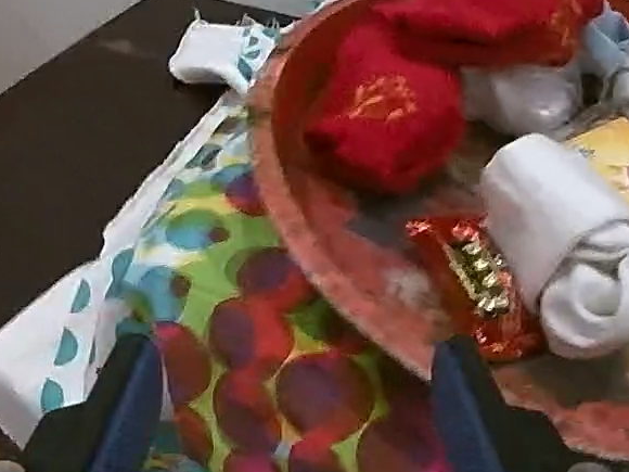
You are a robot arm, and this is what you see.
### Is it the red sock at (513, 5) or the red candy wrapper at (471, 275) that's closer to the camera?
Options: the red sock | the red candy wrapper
the red candy wrapper

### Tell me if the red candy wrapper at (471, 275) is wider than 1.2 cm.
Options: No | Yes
Yes

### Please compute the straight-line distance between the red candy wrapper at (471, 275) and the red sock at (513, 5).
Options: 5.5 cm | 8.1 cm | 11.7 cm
11.7 cm

